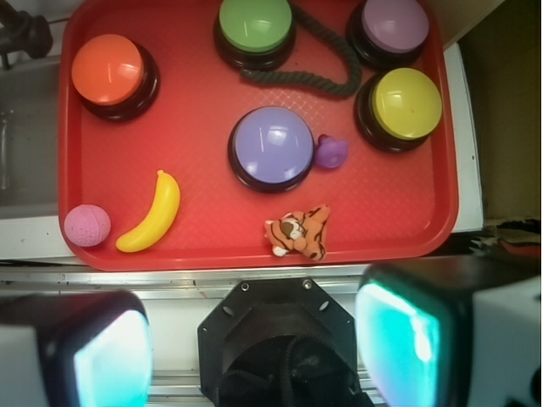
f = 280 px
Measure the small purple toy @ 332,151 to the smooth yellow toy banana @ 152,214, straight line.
approx 18.2 cm
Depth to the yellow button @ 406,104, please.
Somewhere near 26.9 cm.
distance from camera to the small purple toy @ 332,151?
The depth is 27.0 cm.
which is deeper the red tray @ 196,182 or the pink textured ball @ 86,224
The more distant is the red tray.
